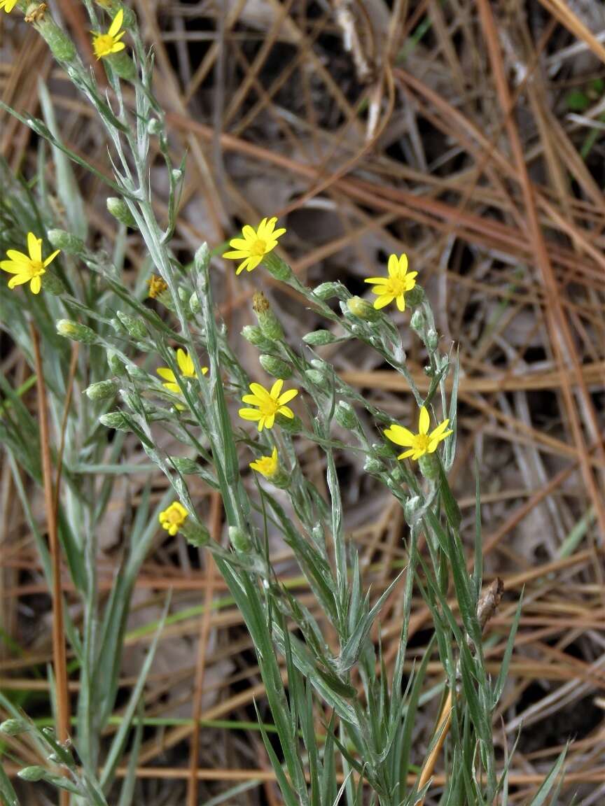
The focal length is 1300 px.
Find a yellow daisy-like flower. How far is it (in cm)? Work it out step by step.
Location: (419, 439)
Edge pixels: (392, 441), (451, 429)
Apparent span = √((451 - 392)² + (441 - 429)²) = 60 px
Physical span ≈ 1.8 cm
Distance = focal length × physical span / apparent span = 1300 × 1.8 / 60 = 39.0 cm
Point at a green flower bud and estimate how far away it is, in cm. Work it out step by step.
Location: (267, 318)
Edge pixels: (255, 293), (277, 341)
Apparent span = √((277 - 255)² + (341 - 293)²) = 53 px
Physical span ≈ 1.7 cm
Distance = focal length × physical span / apparent span = 1300 × 1.7 / 53 = 41.7 cm
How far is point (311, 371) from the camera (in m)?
0.413
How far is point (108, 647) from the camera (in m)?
0.562
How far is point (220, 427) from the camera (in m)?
0.390
